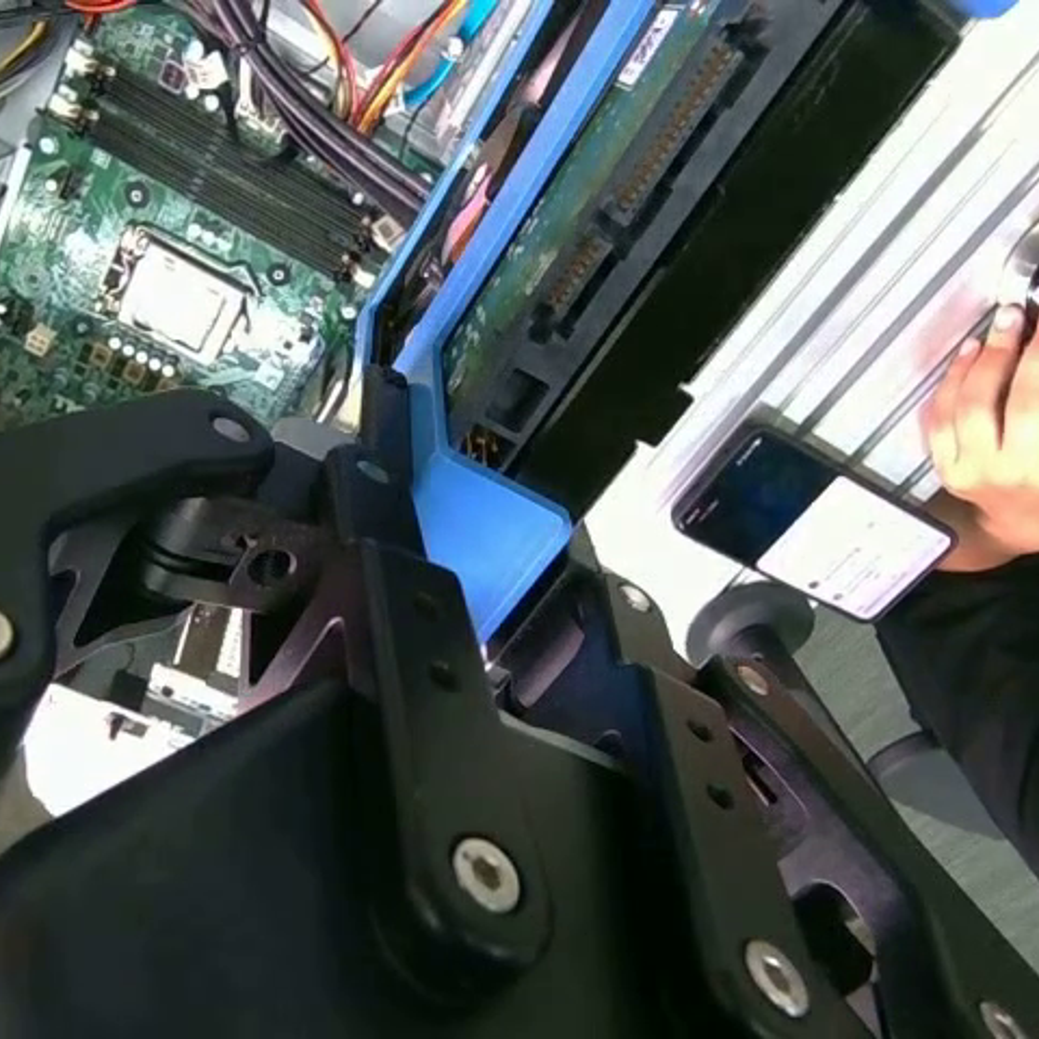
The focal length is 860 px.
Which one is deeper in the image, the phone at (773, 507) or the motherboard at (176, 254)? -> the phone
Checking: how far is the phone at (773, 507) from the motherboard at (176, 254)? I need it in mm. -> 354 mm
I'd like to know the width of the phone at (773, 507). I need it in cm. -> 7.6 cm
